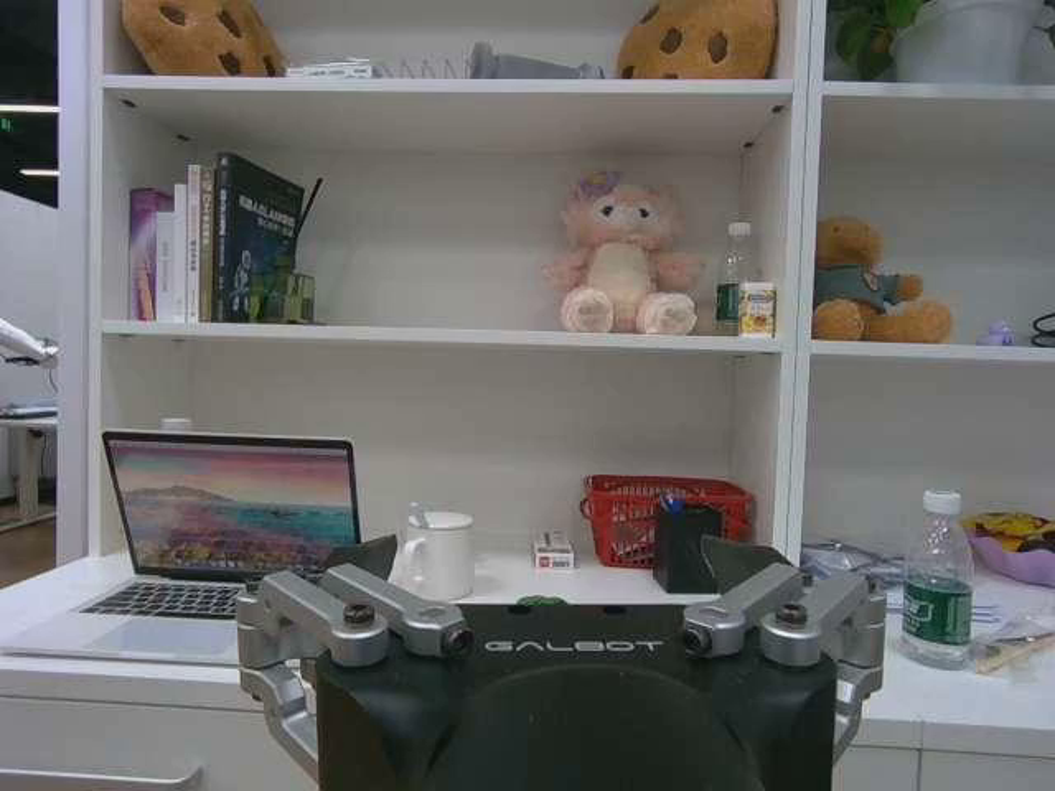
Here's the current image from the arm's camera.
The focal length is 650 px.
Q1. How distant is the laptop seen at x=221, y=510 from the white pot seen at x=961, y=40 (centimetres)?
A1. 115 centimetres

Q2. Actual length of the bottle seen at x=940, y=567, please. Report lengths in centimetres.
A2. 18 centimetres

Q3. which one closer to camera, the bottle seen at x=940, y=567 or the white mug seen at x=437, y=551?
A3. the bottle

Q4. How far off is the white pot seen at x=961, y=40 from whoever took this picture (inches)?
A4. 34 inches

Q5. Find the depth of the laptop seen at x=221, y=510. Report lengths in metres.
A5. 0.78 metres

